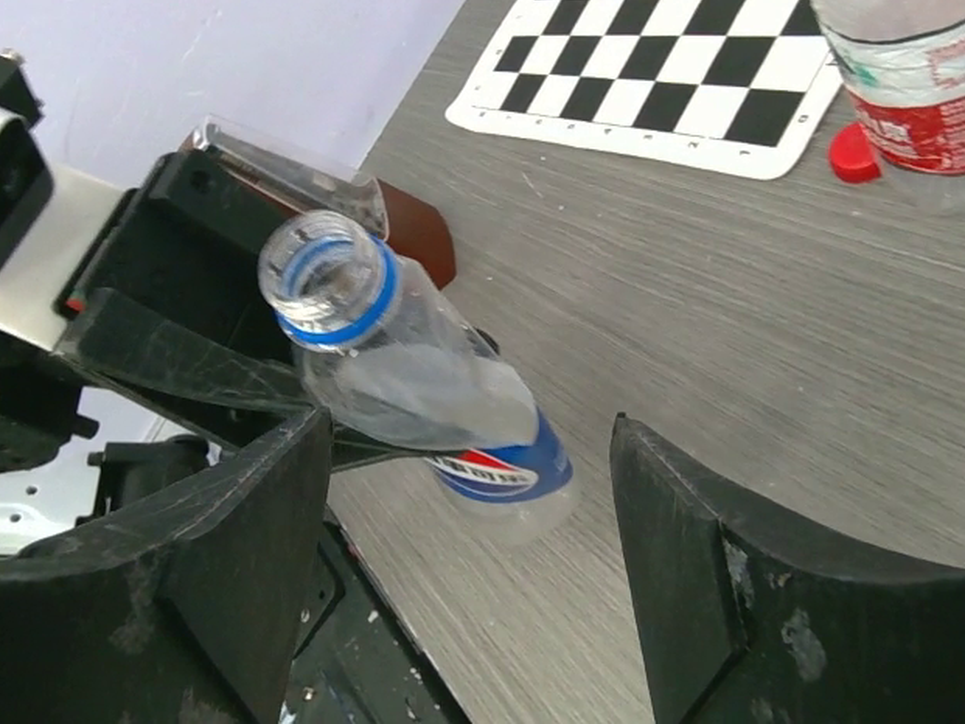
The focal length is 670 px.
(1) If the camera may only move in a straight line, which of the bottle at column 931, row 39 or the red cap at column 853, row 163 is the shorter trip to bump? Format: JSON
Solution: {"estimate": "the bottle"}
(2) First claim: the red cap at column 853, row 163 is closer to the camera than the bottle at column 931, row 39. Second claim: the bottle at column 931, row 39 is closer to the camera than the red cap at column 853, row 163. Which should be rejected, the second claim or the first claim? Format: JSON
Solution: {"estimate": "the first claim"}
